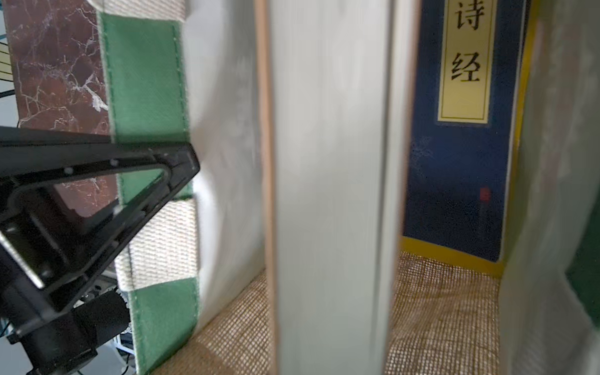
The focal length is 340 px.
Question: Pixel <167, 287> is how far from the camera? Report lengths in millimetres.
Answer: Approx. 182 mm

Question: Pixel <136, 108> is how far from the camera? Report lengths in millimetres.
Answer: Approx. 150 mm

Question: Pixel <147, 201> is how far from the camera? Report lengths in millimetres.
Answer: Approx. 160 mm

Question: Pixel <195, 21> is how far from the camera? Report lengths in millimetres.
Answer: Approx. 154 mm

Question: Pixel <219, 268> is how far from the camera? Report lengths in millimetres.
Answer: Approx. 198 mm

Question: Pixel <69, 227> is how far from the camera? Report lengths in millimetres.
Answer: Approx. 156 mm

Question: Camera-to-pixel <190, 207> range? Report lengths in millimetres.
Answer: Approx. 174 mm

